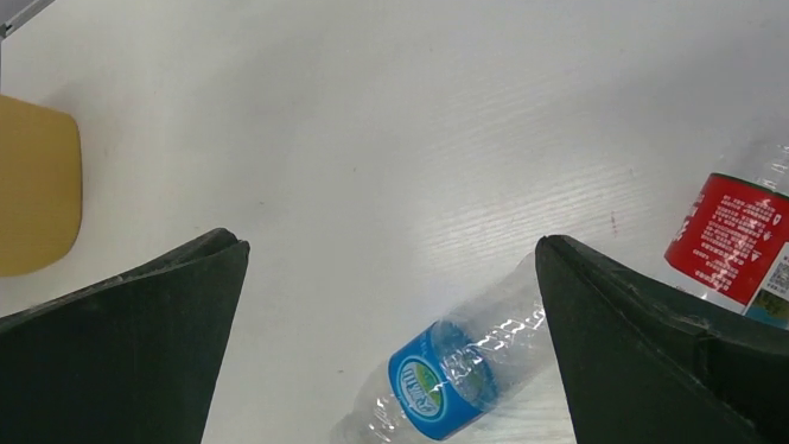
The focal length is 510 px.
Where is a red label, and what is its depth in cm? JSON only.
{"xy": [751, 235], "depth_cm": 23.8}
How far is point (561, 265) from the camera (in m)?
0.13
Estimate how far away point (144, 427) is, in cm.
9.1
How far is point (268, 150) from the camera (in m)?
0.48
